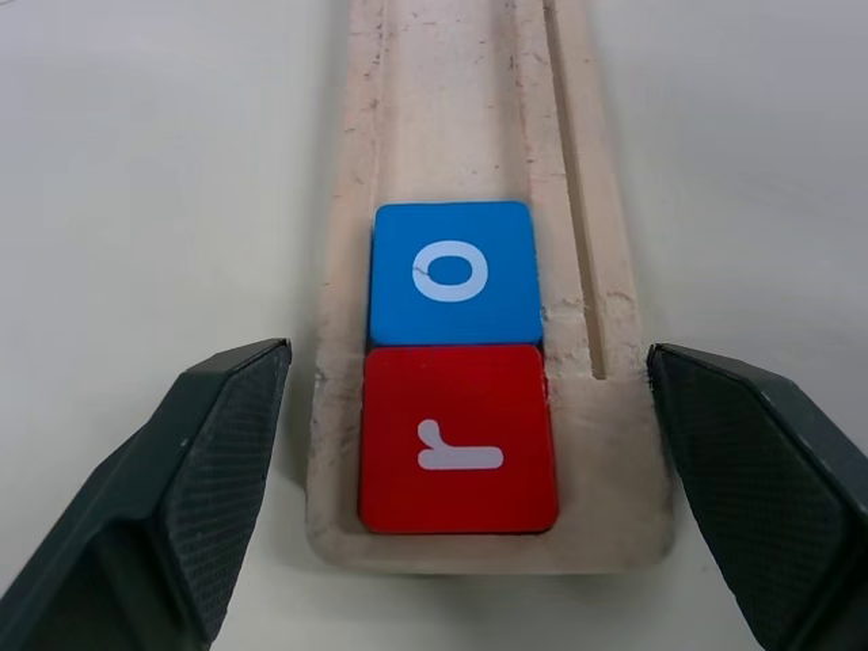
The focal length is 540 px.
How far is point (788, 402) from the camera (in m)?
0.069
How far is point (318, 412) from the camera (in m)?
0.093
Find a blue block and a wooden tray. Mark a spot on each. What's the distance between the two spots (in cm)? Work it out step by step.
Blue block: at (453, 277), depth ≈ 9.6 cm
Wooden tray: at (475, 95), depth ≈ 12.5 cm
Difference across the image ≈ 4.6 cm
Depth difference = 12.5 - 9.6 = 2.9 cm
Distance = sqrt(difference across the image^2 + depth difference^2) = sqrt(4.6^2 + 2.9^2) = 5.4 cm
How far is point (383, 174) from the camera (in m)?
0.116
